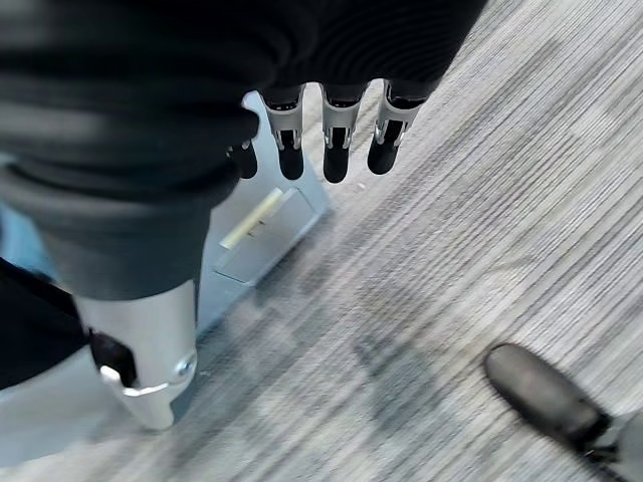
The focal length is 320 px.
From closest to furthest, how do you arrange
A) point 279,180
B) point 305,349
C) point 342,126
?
point 342,126 → point 279,180 → point 305,349

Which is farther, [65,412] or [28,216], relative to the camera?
[65,412]

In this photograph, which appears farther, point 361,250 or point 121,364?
point 361,250

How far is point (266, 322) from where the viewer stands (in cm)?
49.7

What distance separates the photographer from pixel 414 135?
1.747 ft

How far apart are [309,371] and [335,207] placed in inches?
10.27

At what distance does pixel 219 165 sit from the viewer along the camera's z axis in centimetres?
5.4

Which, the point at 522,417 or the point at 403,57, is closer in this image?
the point at 403,57

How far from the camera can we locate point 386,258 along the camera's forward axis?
0.48 metres

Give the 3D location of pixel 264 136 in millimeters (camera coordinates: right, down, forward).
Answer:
(-37, -106, 280)

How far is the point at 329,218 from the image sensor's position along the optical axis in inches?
20.62

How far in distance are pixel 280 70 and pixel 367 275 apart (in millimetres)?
430

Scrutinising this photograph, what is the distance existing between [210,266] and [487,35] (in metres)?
0.61

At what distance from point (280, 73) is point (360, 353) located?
42.8cm

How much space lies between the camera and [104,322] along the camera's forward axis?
6.9cm

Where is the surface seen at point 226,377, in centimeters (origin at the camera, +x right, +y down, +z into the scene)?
(-12.3, 18.7, 49.0)

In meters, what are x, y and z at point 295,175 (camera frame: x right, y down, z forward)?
(-0.006, -0.048, 0.187)

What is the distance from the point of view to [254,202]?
32.3 centimetres

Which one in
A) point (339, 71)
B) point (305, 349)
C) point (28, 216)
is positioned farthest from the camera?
point (305, 349)

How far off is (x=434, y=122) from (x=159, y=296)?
0.57 meters

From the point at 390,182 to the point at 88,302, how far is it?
50.3cm

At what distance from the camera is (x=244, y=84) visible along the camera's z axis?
50 millimetres

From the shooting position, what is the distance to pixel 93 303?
0.07 m
